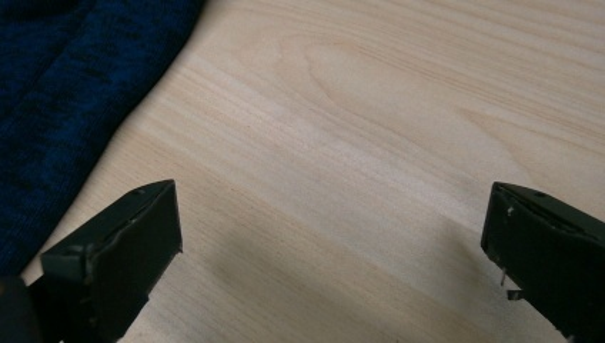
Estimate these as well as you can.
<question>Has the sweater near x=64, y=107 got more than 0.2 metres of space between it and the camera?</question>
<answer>no</answer>
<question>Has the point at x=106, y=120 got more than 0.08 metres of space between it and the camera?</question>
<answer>yes</answer>
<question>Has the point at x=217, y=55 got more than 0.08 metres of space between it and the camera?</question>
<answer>yes</answer>
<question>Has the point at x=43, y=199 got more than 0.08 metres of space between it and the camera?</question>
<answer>yes</answer>
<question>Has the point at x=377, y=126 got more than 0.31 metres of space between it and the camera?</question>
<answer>no</answer>
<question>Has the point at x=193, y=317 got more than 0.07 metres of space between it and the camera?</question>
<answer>yes</answer>
